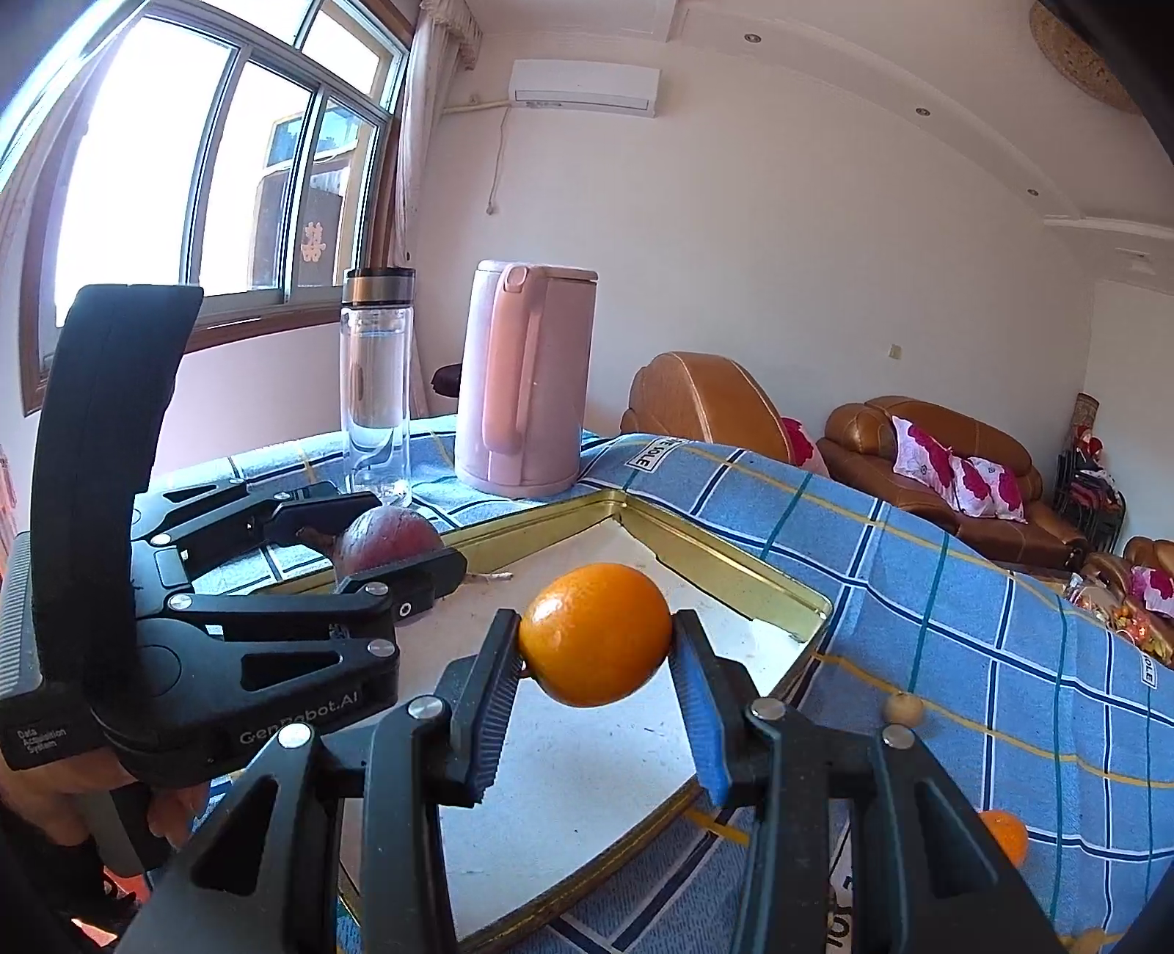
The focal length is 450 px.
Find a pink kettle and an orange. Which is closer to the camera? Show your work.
Pink kettle: at (532, 316), depth: about 33.6 cm
Orange: at (596, 634), depth: about 10.0 cm
Comparison: 10.0 < 33.6
Closer to the camera: orange
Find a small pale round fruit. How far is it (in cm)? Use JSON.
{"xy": [902, 707], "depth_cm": 20.5}
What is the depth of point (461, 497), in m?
0.415
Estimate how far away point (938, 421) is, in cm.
216.3
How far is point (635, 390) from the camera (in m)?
2.084
